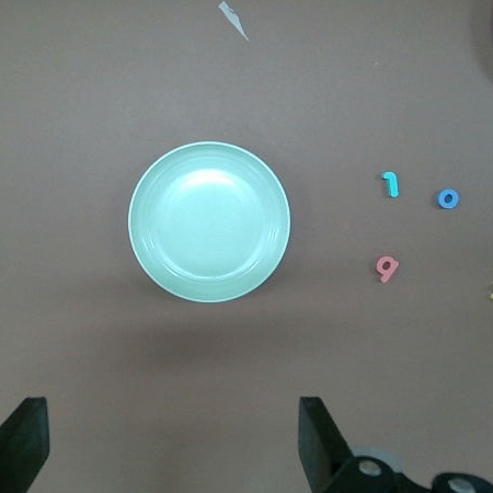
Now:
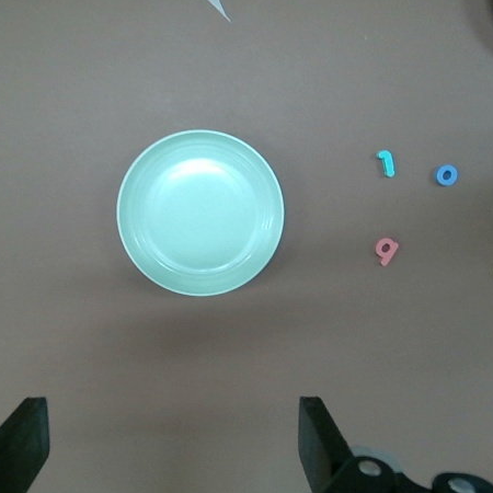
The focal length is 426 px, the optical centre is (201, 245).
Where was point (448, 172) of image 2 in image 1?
[450, 196]
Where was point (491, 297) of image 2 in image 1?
[486, 318]
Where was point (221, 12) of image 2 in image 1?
[240, 31]
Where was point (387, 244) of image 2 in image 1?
[388, 262]
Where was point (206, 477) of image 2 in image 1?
[200, 482]
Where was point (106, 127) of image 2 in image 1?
[123, 134]
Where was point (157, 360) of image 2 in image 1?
[158, 364]
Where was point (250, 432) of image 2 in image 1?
[245, 439]
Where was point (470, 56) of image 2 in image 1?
[475, 86]
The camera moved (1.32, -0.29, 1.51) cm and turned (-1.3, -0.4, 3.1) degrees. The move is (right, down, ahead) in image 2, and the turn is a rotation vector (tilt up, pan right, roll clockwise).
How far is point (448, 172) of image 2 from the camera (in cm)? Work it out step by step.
Match in image 1: (450, 196)
Lens distortion: small
Corrected for the turn = (450, 196) rotated by (1.3, 0.4, -3.1) degrees = (452, 172)
Parallax in x = 452 - 448 = 4 px, too small to triangulate
Estimated depth ≈ 51.4 cm
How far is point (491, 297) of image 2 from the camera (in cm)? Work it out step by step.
Match in image 1: (486, 318)
Lens distortion: small
Corrected for the turn = (486, 318) rotated by (1.3, 0.4, -3.1) degrees = (493, 293)
Parallax in y = 293 - 297 = -4 px, too small to triangulate
Estimated depth ≈ 54.4 cm
